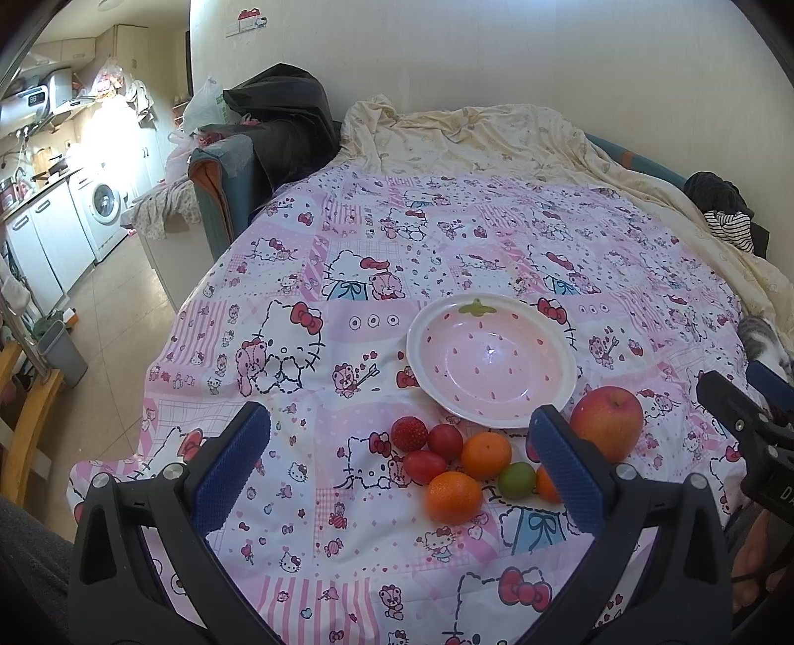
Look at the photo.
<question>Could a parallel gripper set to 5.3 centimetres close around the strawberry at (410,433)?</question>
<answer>yes</answer>
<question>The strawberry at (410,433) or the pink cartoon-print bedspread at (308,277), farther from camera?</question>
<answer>The pink cartoon-print bedspread is farther.</answer>
